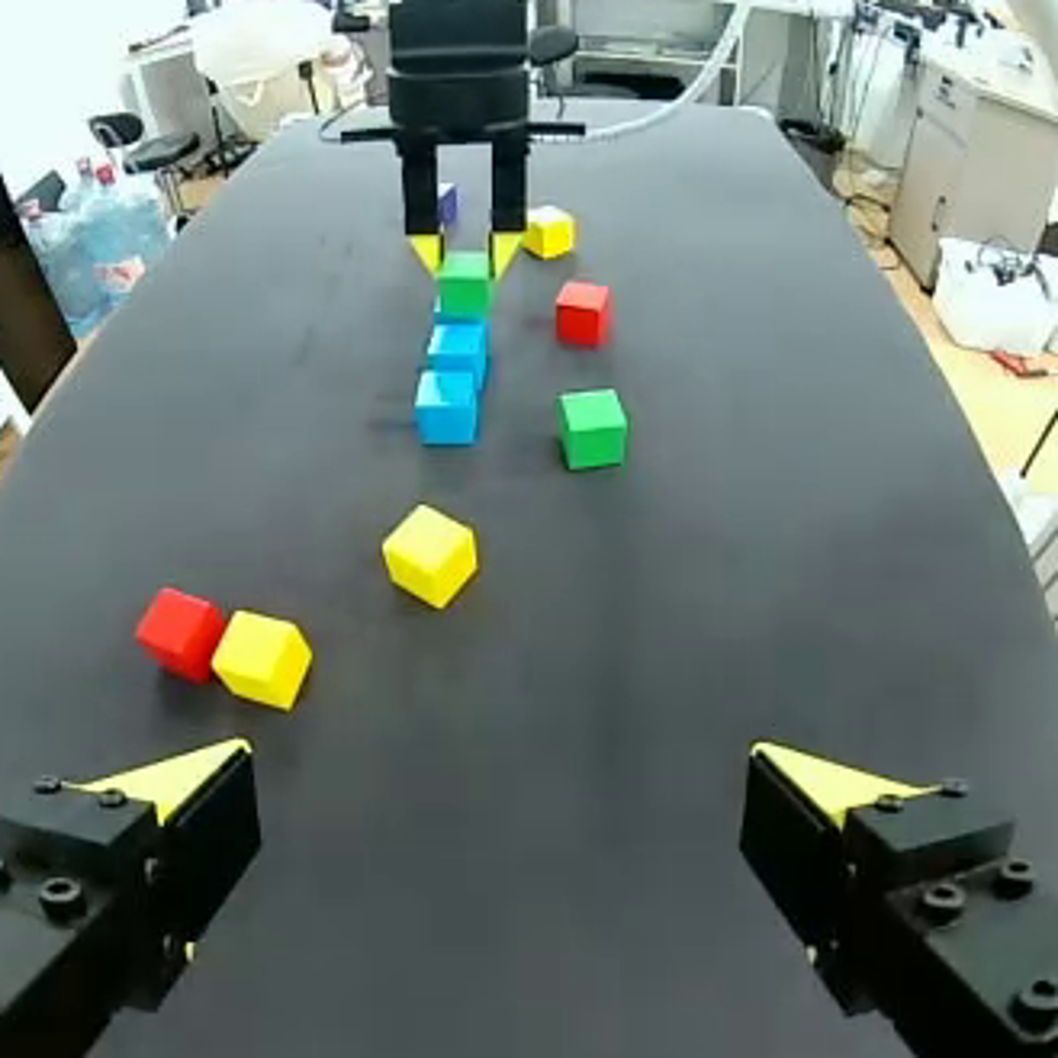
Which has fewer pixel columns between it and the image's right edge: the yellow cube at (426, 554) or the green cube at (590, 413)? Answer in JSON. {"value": "the green cube"}
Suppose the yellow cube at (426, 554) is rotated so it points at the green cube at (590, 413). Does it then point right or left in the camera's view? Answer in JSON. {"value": "right"}
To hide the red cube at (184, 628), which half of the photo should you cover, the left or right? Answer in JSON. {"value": "left"}
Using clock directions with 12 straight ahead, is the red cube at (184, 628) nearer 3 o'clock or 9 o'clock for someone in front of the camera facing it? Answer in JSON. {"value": "3 o'clock"}
